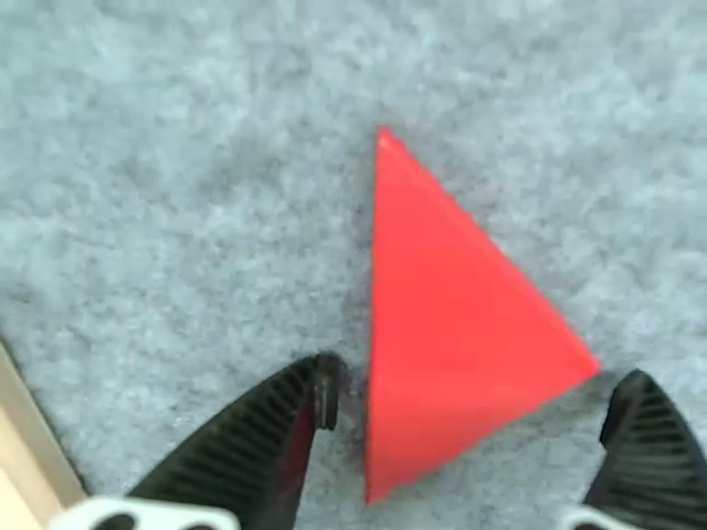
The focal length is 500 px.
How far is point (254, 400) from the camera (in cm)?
9.9
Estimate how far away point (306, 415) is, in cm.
10.3
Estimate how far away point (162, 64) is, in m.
0.08
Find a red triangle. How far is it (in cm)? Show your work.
Location: (472, 350)
Endpoints: (372, 315), (562, 320)
Size in pixels = √((562 − 372)² + (320 − 315)²) = 190 px
Physical size ≈ 3.9 cm
Distance from the camera = focal length × physical size / size in pixels = 500 × 3.9 / 190 = 10.3 cm
